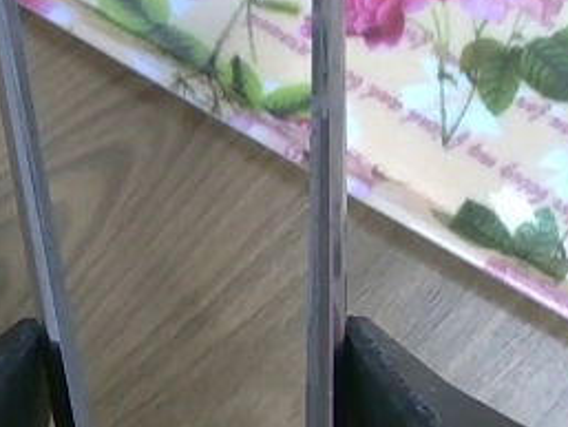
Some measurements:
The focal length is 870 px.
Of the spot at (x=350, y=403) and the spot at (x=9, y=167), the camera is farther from the spot at (x=9, y=167).
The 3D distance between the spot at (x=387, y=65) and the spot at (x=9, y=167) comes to 9.6cm.
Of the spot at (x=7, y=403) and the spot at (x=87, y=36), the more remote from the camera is the spot at (x=87, y=36).
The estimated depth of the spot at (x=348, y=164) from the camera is 21.2cm.
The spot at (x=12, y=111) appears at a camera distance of 21.0cm.
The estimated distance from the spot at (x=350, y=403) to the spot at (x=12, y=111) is 12.0cm.
